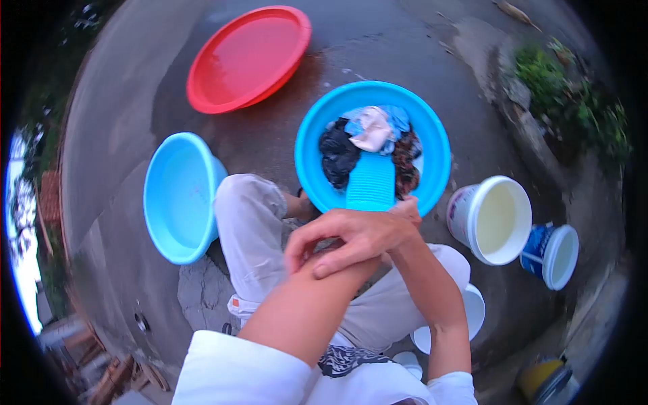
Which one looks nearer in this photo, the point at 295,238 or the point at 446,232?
the point at 295,238

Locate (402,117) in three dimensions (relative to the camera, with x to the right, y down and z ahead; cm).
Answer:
(27.2, -29.6, 63.3)

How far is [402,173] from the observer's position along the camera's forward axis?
665mm

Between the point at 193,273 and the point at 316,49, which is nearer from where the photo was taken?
the point at 316,49

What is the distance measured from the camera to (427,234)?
2.394 ft

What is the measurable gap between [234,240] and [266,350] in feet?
0.96

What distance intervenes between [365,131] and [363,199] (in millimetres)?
224

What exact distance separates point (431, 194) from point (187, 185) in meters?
0.97

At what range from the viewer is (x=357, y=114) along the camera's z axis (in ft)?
2.25

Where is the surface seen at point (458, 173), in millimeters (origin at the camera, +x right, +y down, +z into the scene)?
(535, -118, 689)

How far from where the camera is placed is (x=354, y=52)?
72.5 cm

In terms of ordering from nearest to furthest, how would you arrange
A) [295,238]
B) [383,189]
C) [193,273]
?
[295,238] → [383,189] → [193,273]

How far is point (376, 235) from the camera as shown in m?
0.21

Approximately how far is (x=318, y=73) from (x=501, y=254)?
102.0cm

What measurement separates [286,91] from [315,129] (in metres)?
0.33

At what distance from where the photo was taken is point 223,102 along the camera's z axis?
69.8 cm

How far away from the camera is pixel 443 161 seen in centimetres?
56.4

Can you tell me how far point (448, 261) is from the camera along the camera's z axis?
30.9cm

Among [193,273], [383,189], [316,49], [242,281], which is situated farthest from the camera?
[193,273]

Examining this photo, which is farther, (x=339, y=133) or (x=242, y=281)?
(x=339, y=133)

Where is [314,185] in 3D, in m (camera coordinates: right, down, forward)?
(-0.029, -0.057, 0.656)

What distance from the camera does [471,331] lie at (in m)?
0.45

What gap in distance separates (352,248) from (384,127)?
21.20 inches
